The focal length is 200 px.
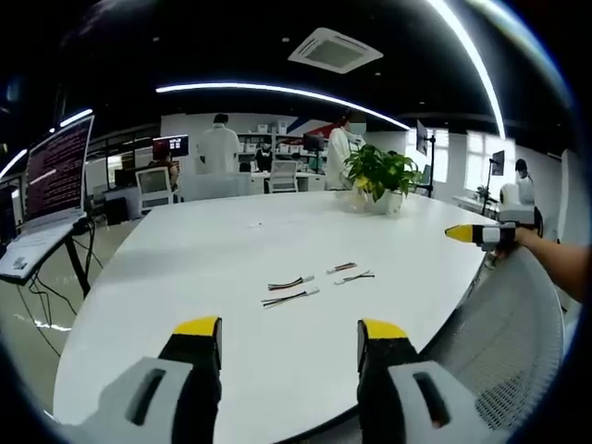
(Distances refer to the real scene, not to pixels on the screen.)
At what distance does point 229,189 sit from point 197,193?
21.8cm

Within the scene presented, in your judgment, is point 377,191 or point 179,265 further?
point 377,191

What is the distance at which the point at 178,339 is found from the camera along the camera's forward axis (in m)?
0.07

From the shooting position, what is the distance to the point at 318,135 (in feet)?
14.48

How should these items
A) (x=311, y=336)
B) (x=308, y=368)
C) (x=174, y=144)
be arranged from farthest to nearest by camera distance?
(x=174, y=144) > (x=311, y=336) > (x=308, y=368)

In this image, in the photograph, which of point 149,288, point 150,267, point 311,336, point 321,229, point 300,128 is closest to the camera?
point 311,336

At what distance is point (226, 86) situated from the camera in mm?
3122

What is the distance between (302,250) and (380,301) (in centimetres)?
24.4

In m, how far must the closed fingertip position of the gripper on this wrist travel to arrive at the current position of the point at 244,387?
0.14

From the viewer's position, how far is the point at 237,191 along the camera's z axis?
4.004 ft

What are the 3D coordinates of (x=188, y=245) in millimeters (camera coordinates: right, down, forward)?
(-299, 45, 493)

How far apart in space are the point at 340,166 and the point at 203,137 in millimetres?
1902

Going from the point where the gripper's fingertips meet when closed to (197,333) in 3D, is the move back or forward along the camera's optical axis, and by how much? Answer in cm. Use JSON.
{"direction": "back", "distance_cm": 4.4}

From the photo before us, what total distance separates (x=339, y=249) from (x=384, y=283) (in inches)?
6.78

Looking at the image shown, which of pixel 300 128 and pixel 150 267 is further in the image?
pixel 300 128

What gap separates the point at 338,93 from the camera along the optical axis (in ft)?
12.53

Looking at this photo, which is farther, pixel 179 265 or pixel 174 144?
pixel 174 144

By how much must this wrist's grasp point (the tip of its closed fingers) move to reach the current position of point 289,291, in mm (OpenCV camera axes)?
(-6, 59, 209)

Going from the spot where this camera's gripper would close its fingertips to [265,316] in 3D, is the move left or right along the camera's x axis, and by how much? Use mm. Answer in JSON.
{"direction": "left", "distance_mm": 41}

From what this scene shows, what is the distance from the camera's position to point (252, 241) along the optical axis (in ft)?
1.75

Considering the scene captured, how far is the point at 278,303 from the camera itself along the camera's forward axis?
0.988 ft

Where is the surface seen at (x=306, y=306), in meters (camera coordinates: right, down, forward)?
(0.020, 0.123, 0.296)

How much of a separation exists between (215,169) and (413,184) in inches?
92.29

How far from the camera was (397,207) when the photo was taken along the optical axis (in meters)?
0.81

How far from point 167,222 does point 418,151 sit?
2.33 meters

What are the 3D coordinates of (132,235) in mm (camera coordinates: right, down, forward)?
(-600, 22, 542)

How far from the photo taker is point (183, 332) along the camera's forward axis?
78 mm
